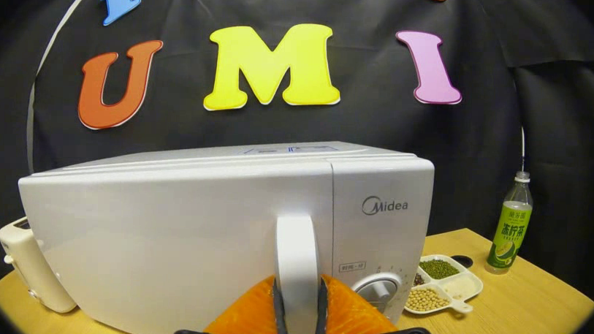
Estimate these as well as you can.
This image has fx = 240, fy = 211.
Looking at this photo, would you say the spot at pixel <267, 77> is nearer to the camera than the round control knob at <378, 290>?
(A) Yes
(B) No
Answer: (B)
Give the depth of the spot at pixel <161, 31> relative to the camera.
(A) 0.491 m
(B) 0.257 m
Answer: (A)
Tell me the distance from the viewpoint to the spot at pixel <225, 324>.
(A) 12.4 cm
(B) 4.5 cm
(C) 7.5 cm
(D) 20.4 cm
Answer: (C)
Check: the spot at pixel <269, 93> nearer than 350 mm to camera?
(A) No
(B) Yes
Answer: (A)
